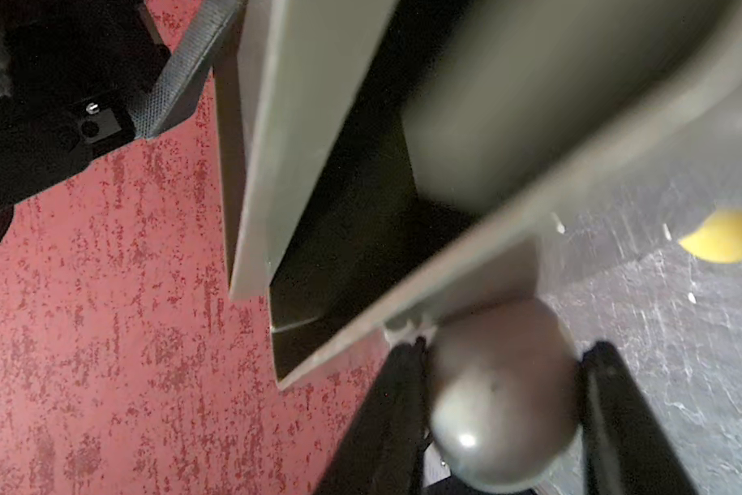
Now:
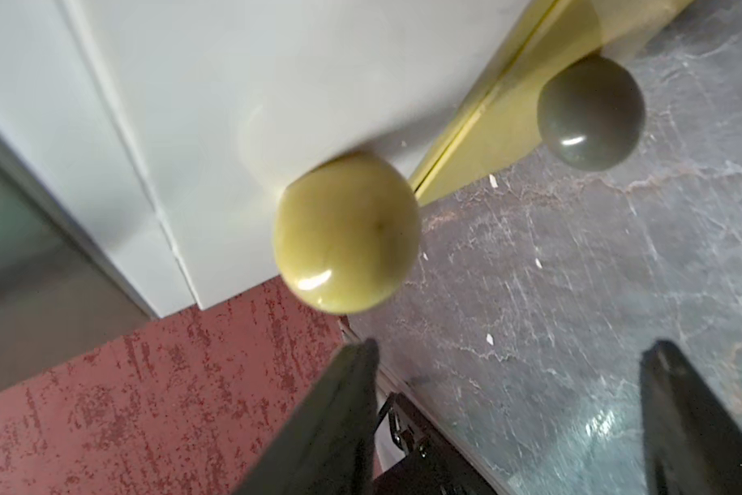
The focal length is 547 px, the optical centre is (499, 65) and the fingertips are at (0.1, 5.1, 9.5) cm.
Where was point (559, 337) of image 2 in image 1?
[699, 372]
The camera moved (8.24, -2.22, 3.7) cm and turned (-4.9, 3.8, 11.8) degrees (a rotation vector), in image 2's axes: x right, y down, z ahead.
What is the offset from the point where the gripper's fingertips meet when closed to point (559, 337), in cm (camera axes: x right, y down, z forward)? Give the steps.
In image 1: (699, 372)
Lens distortion: small
Without the rotation = (699, 372) rotated by (4.9, -3.8, -11.8) degrees = (702, 267)
Shift in x = 702 - 559 = 143 px
Pixels from centre = 702 - 499 = 203 px
Depth = (focal length * move right - pixels from centre * move ahead) / shift = (547 * 8.24 - 203 * 3.7) / 143 = (4507.28 - 751.1) / 143 = 3756.18 / 143 = 26.3 cm
Right of the camera: about 2.9 cm
Down from the camera: about 12.2 cm
Offset = (right, down, depth) - fingertips = (2.9, 12.2, 26.3) - (0.1, 5.1, 9.5) = (2.8, 7.1, 16.8) cm
Between the fingers? no
